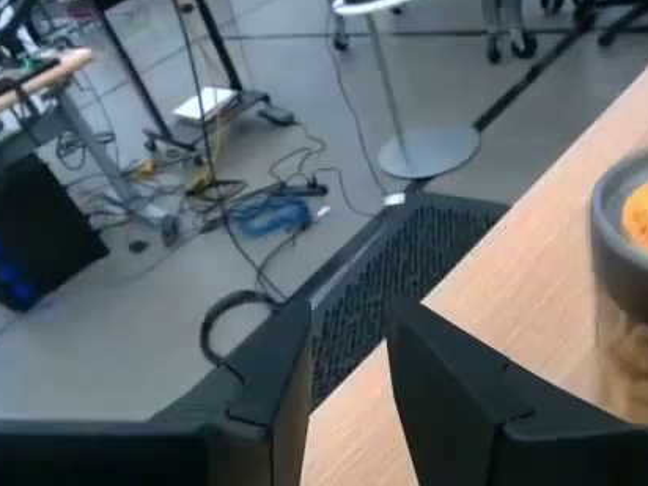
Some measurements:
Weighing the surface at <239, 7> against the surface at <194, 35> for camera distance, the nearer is the surface at <194, 35>.
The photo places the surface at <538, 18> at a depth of two hundred seventy-three centimetres.
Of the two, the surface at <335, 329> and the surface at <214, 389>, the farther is the surface at <335, 329>.
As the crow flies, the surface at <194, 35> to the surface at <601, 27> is two hundred thirty-five centimetres.
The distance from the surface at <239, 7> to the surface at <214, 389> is four hundred sixty-eight centimetres.
